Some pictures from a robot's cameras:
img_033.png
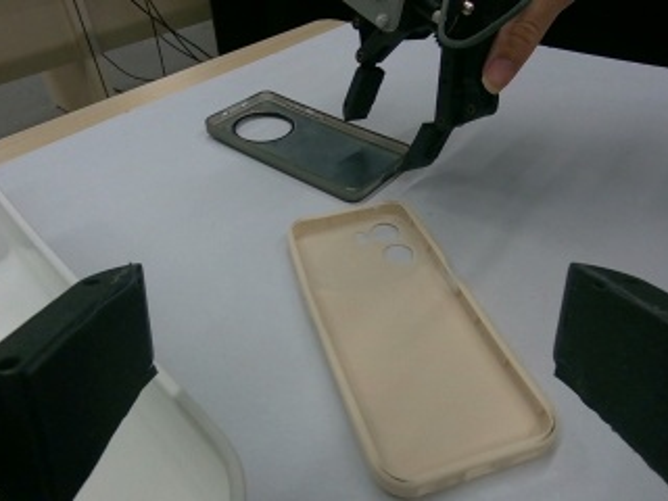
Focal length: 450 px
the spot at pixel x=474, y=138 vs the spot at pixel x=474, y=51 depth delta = 12.6 centimetres.
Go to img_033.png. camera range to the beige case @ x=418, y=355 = 22.5 centimetres.
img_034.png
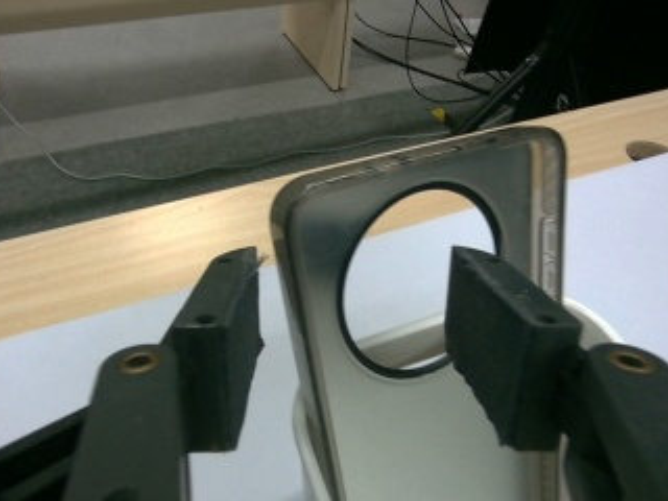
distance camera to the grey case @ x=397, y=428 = 11.9 centimetres.
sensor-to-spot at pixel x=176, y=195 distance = 129.0 centimetres.
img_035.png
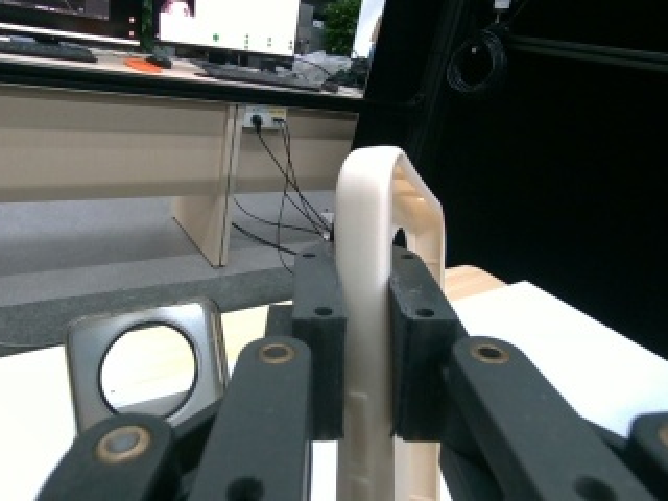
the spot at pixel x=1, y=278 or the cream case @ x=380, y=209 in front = The cream case @ x=380, y=209.
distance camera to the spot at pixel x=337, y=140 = 183.1 centimetres.
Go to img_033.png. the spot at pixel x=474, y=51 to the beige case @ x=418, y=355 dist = 17.2 centimetres.
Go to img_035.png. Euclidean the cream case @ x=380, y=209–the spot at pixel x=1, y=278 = 188.4 centimetres.
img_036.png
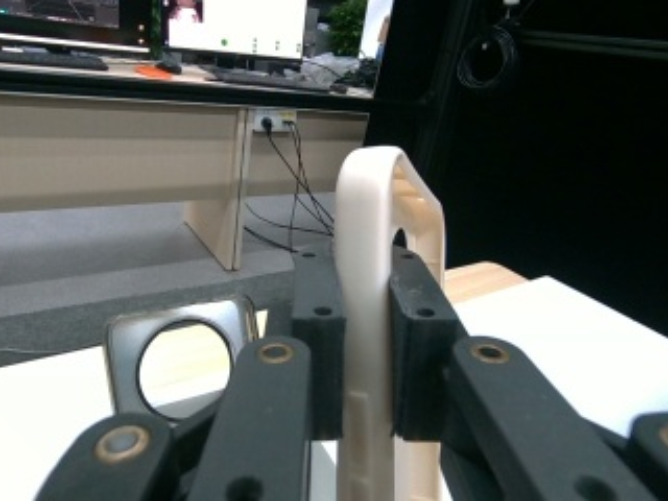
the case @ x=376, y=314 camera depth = 9.2 centimetres.
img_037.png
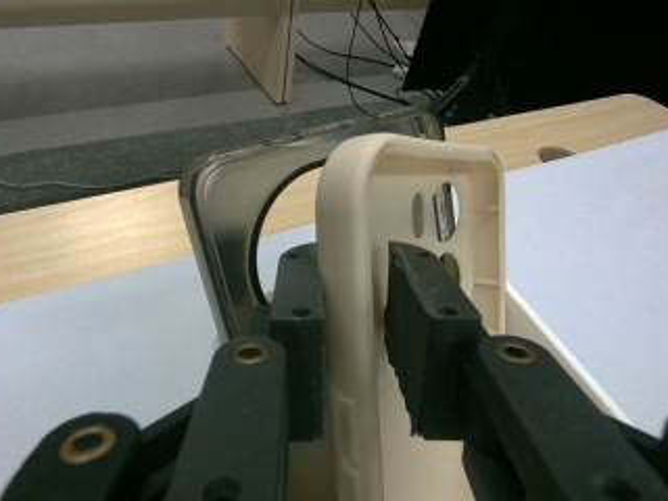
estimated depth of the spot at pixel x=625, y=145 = 44.5 centimetres.
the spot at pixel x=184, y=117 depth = 157.6 centimetres.
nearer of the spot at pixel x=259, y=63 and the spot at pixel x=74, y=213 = The spot at pixel x=74, y=213.
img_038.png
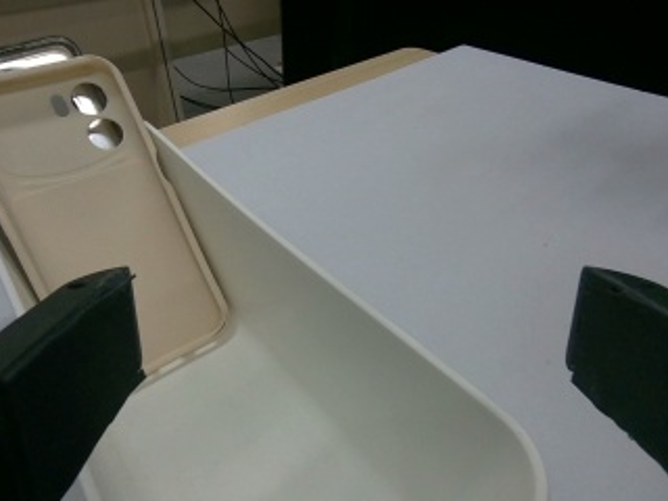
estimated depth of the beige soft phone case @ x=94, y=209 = 23.6 centimetres.
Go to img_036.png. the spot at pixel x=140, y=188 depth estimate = 154.7 centimetres.
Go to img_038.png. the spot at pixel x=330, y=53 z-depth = 153.5 centimetres.
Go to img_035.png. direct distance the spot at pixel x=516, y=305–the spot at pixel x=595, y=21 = 91.2 centimetres.
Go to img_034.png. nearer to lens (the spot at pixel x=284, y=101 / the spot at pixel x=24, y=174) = The spot at pixel x=24, y=174.
